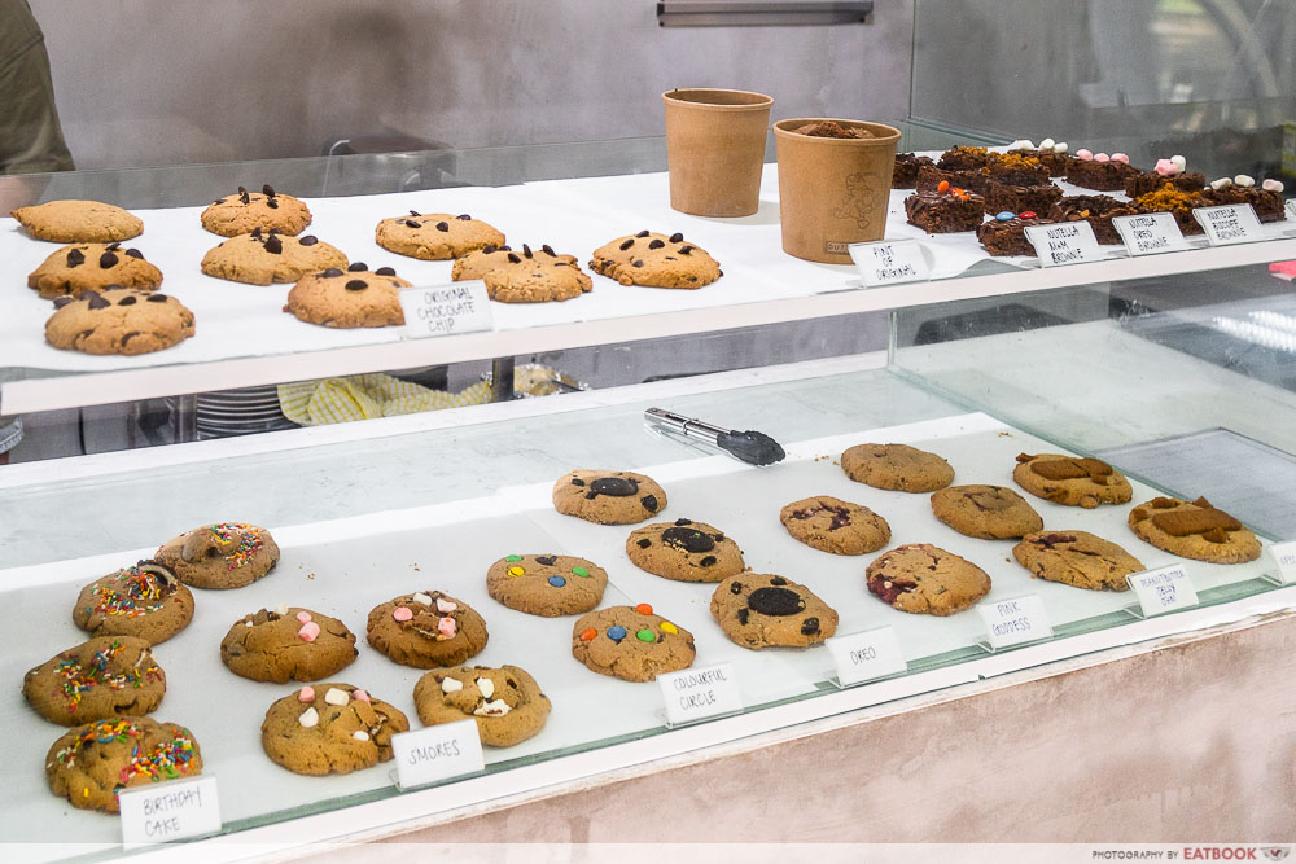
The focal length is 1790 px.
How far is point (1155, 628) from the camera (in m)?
1.326
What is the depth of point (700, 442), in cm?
164.6
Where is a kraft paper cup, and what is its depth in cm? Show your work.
Position in the image: (832, 188)
Endpoints: (814, 261), (850, 121)
Size in pixels = √((850 - 814)² + (261 - 121)²) = 145 px
Real size ≈ 9.3 cm
Distance = focal length · real size / size in pixels = 1790 · 9.3 / 145 = 114.8 cm
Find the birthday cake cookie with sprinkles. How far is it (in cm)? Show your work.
Position in the image: (118, 759)
Endpoints: (46, 773), (197, 744)
Size in pixels = √((197 - 46)² + (773 - 744)²) = 154 px
Real size ≈ 9.4 cm
Distance = focal length · real size / size in pixels = 1790 · 9.4 / 154 = 109.3 cm
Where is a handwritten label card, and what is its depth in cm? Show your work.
Position in the image: (169, 811)
Endpoints: (122, 821), (219, 801)
Size in pixels = √((219 - 122)² + (821 - 801)²) = 99 px
Real size ≈ 5.8 cm
Distance = focal length · real size / size in pixels = 1790 · 5.8 / 99 = 104.9 cm
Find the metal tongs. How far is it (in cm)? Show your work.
Position in the image: (716, 437)
Endpoints: (644, 416), (784, 456)
Size in pixels = √((784 - 644)² + (456 - 416)²) = 146 px
Real size ≈ 13.2 cm
Distance = focal length · real size / size in pixels = 1790 · 13.2 / 146 = 161.8 cm
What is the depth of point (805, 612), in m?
1.281
